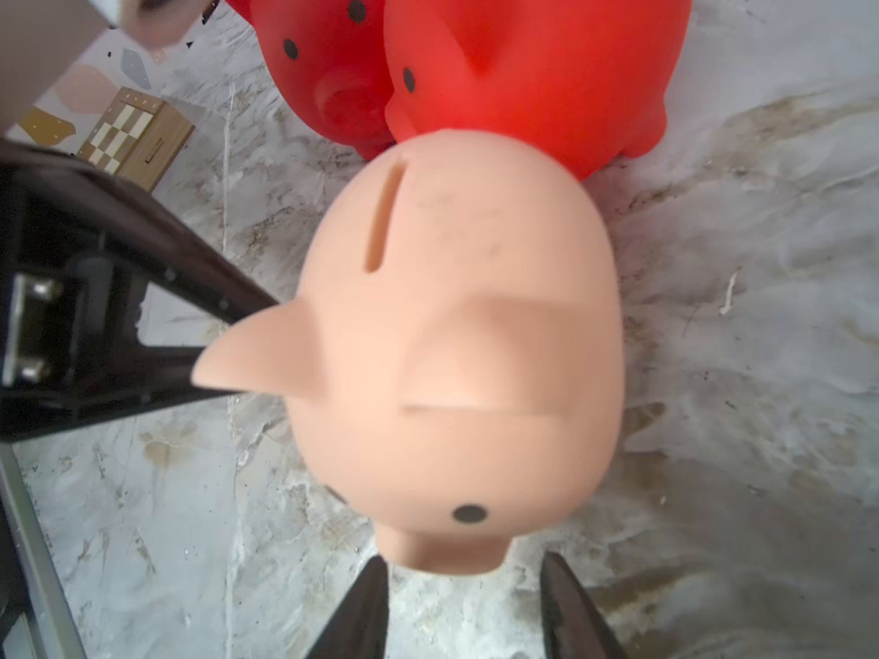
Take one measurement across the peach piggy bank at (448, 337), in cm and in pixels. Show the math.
Physical size ~ 8.8 cm
Endpoints: (322, 222), (601, 478)
Apparent size = sqrt((601 - 322)**2 + (478 - 222)**2) = 379 px
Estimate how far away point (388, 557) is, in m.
0.102
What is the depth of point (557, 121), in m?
0.135
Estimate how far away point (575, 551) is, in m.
0.143
